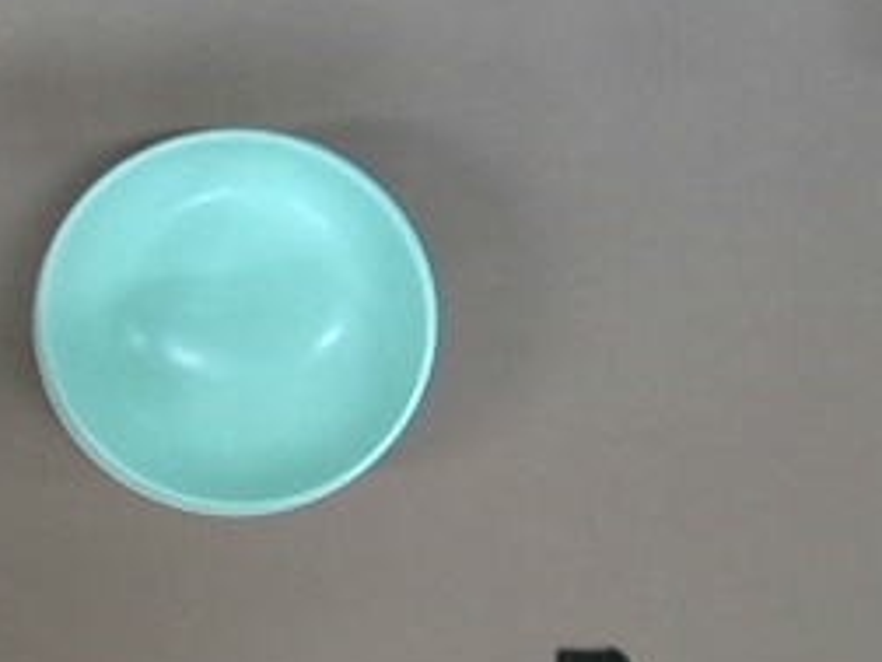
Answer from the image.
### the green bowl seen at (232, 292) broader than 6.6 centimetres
yes

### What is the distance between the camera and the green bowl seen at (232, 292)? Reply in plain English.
In this image, the depth of the green bowl seen at (232, 292) is roughly 49.6 centimetres.

